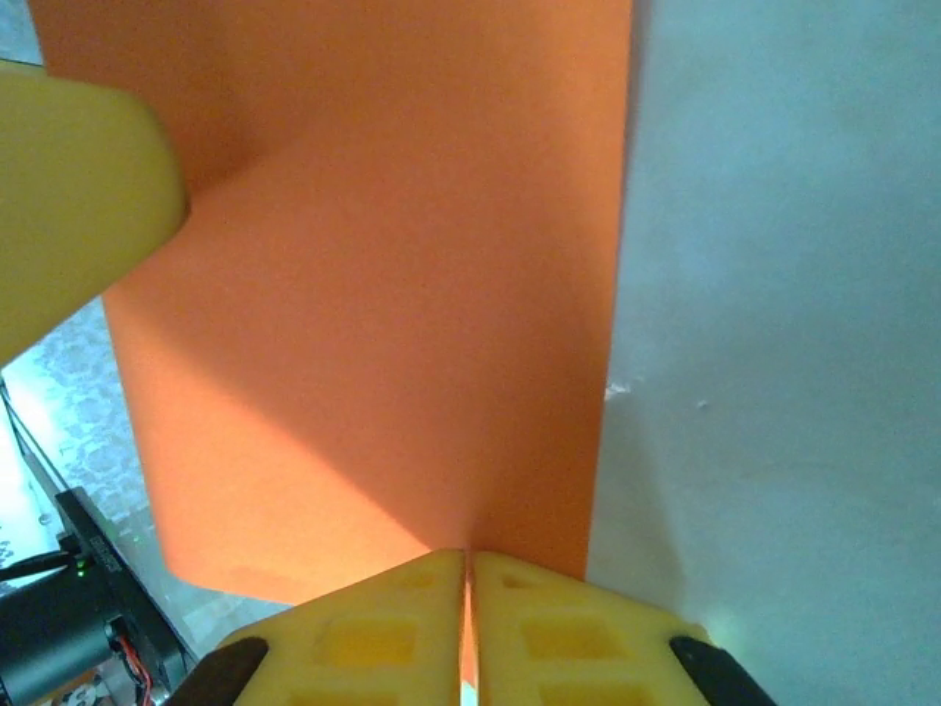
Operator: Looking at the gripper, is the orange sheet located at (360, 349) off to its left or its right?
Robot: left
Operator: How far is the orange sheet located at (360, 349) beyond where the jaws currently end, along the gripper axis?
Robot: 0.012 metres
